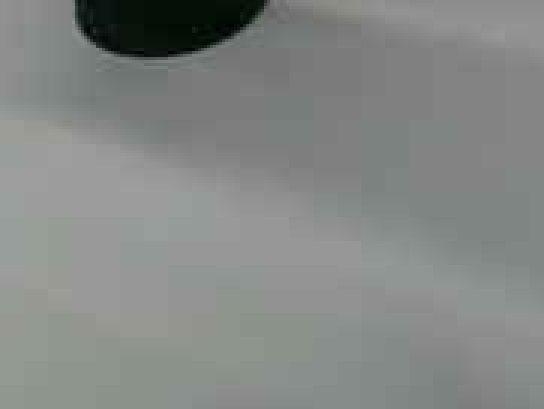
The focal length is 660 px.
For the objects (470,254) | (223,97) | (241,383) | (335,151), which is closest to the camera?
(241,383)

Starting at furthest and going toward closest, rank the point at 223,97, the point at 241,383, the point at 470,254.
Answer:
1. the point at 223,97
2. the point at 470,254
3. the point at 241,383

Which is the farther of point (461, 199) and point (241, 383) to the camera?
point (461, 199)

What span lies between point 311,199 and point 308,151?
20 millimetres

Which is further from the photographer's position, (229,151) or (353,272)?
(229,151)

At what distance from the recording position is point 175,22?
9.49 inches

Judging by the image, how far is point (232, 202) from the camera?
203mm

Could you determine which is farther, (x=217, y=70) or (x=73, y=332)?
(x=217, y=70)

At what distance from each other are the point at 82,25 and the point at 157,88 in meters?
0.052

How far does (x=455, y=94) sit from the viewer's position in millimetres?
226

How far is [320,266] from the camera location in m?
0.186

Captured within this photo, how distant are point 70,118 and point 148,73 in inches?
1.36

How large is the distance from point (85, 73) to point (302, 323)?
0.136 metres

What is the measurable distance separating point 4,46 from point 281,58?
4.63 inches

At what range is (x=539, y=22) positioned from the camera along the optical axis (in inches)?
9.66

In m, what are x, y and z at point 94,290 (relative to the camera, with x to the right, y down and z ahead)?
(-0.052, 0.025, 0.185)

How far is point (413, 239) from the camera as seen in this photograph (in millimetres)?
190

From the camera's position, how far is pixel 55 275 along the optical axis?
0.189 m

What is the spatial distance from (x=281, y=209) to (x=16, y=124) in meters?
0.107

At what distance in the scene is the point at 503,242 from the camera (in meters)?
0.188

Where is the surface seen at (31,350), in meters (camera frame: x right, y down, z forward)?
(-0.067, 0.041, 0.173)

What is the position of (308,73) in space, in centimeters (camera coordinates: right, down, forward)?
(1.2, -4.6, 23.8)

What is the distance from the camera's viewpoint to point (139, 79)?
244 millimetres
